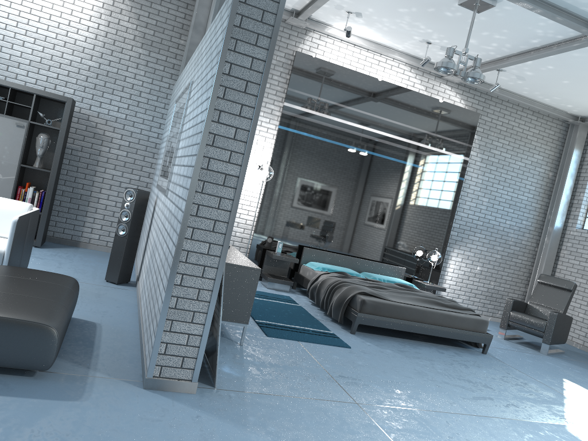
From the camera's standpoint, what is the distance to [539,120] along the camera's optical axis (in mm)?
9266

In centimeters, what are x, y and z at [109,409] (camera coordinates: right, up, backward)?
(-98, -101, -272)

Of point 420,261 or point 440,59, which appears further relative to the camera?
point 420,261

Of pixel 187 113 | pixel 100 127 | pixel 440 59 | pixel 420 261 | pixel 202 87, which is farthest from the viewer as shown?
pixel 420 261

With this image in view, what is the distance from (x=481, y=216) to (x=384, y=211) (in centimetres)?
203

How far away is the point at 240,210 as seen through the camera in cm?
773

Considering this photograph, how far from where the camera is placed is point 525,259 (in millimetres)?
9510

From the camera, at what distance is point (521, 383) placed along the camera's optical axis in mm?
5325

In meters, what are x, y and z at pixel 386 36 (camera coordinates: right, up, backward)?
(1.37, 2.73, -7.55)

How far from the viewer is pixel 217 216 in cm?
310

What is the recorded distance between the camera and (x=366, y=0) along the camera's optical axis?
6.46 metres

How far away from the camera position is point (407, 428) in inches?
135

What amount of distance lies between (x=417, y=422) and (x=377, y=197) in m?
5.04

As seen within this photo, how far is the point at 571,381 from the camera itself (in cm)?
598

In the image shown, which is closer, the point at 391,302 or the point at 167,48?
the point at 391,302

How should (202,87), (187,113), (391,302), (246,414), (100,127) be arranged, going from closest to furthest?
1. (246,414)
2. (202,87)
3. (187,113)
4. (391,302)
5. (100,127)

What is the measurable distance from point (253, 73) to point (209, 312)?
1.48 metres

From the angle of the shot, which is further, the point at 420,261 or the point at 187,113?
the point at 420,261

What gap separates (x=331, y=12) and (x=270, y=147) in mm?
2101

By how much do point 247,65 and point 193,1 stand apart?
481 cm

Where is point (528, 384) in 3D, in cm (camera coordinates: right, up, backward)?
(247, -173, -537)

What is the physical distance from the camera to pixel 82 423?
251 cm

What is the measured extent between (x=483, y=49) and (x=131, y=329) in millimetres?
5984
